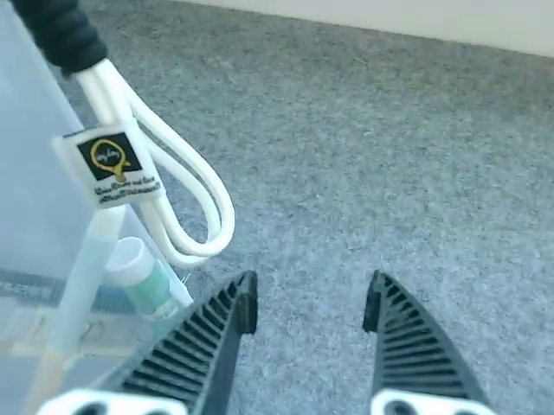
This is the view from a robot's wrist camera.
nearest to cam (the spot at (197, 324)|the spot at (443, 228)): the spot at (197, 324)
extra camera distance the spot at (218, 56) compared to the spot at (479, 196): 8.1 cm
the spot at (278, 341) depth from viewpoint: 23.8 cm
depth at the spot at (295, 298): 25.2 cm
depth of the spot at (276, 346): 23.6 cm
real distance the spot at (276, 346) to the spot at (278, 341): 0.3 cm
